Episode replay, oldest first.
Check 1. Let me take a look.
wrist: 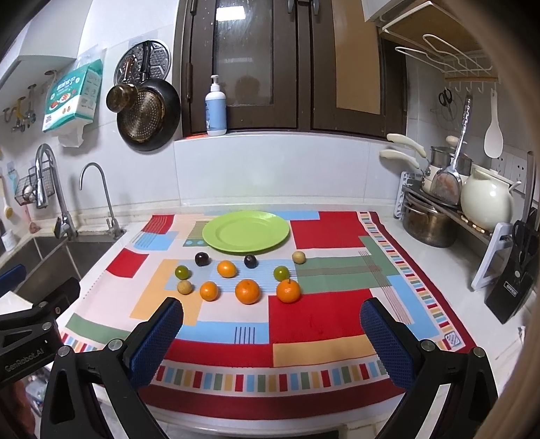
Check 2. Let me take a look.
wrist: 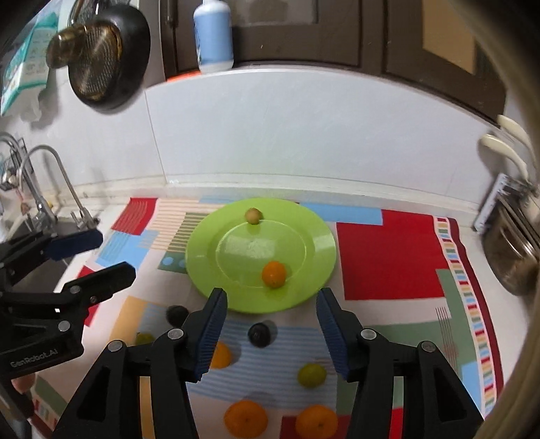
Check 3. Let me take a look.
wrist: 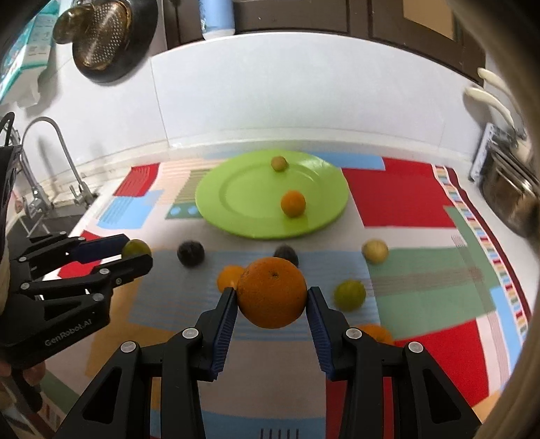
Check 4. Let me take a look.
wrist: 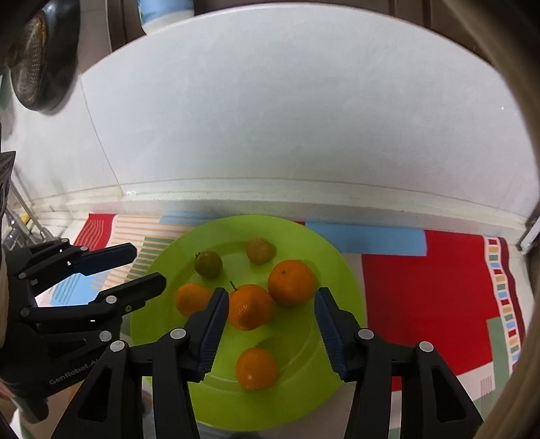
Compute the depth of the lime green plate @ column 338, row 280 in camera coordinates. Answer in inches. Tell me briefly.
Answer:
About 7.3in.
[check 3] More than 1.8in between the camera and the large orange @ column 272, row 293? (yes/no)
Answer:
yes
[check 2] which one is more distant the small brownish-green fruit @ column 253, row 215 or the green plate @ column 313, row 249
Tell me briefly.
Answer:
the small brownish-green fruit
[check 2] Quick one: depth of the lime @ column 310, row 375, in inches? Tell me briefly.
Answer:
6.4in from the camera.
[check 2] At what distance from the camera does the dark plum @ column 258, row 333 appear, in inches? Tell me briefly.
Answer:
7.9in from the camera.
